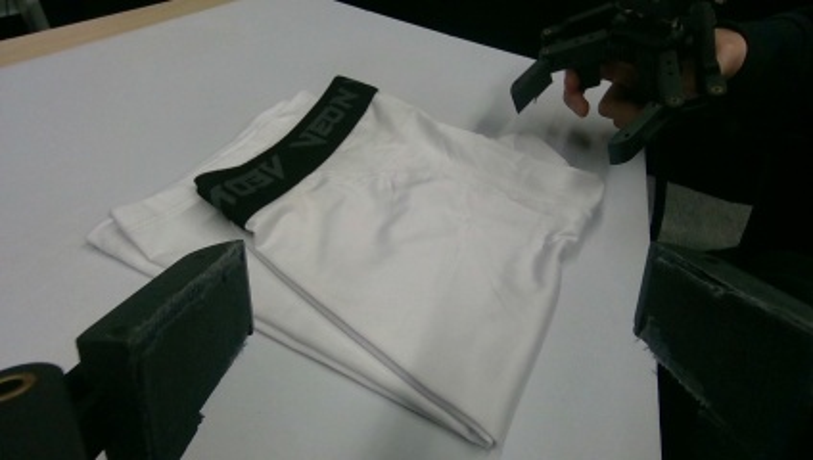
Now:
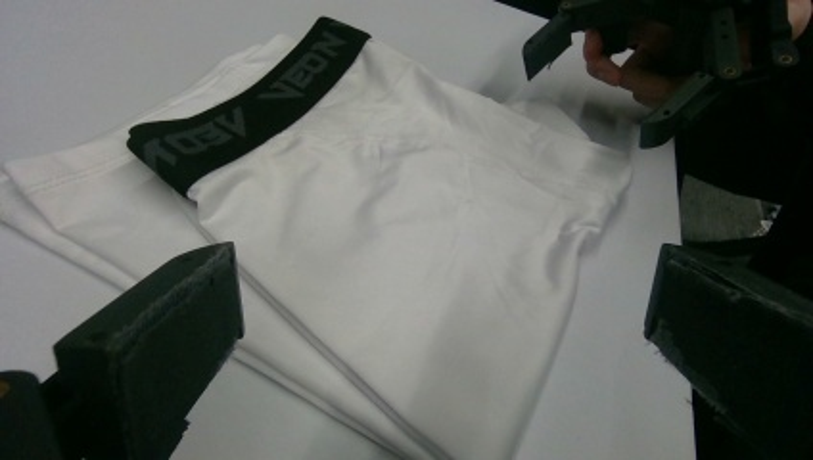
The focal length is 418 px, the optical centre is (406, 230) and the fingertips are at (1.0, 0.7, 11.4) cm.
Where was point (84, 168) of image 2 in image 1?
[164, 210]
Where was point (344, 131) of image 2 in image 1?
[361, 169]
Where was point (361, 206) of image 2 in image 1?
[380, 229]
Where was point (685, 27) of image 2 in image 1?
[642, 66]
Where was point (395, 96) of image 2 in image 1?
[401, 138]
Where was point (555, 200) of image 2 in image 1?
[538, 216]
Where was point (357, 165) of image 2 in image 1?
[374, 197]
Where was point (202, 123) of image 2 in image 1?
[249, 170]
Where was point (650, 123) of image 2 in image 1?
[614, 145]
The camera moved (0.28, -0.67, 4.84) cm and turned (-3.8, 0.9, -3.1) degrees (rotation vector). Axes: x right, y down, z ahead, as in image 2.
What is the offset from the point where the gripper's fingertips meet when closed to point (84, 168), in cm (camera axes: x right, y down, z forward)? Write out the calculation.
In image 1: (164, 210)
Lens distortion: small
Corrected for the turn = (164, 210) rotated by (3.8, -0.9, 3.1) degrees = (156, 168)
Parallax in x = 156 − 84 = 72 px
Pixels from centre = 156 − 406 = -250 px
Depth = (focal length × move right − pixels from centre × move ahead) / parallax = (418 × 0.28 − (-250) × 4.84) / 72 = (117.04 − (-1210)) / 72 = 1327.04 / 72 = 18.4 cm
Right of the camera ≈ -14.3 cm
Down from the camera ≈ -2.8 cm
From the fingertips = (right, down, depth) − fingertips = (-14.3, -2.8, 18.4) − (1.0, 0.7, 11.4) = (-15.3, -3.5, 7.0) cm
Between the fingers? no
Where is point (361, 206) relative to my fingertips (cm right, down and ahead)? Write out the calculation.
In image 1: (380, 229)
Lens distortion: small
Corrected for the turn = (380, 229) rotated by (3.8, -0.9, 3.1) degrees = (374, 200)
Parallax in x = 374 − 361 = 13 px
Pixels from centre = 374 − 406 = -32 px
Depth = (focal length × move right − pixels from centre × move ahead) / parallax = (418 × 0.28 − (-32) × 4.84) / 13 = (117.04 − (-154.88)) / 13 = 271.92 / 13 = 20.9 cm
Right of the camera = (x − centre x) × depth / focal length = (361 − 406) × 20.9 / 418 = -2.2 cm
Down from the camera = (y − centre y) × depth / focal length = (206 − 230) × 20.9 / 418 = -1.2 cm
From the fingertips = (right, down, depth) − fingertips = (-2.2, -1.2, 20.9) − (1.0, 0.7, 11.4) = (-3.2, -1.9, 9.5) cm
Between the fingers? no
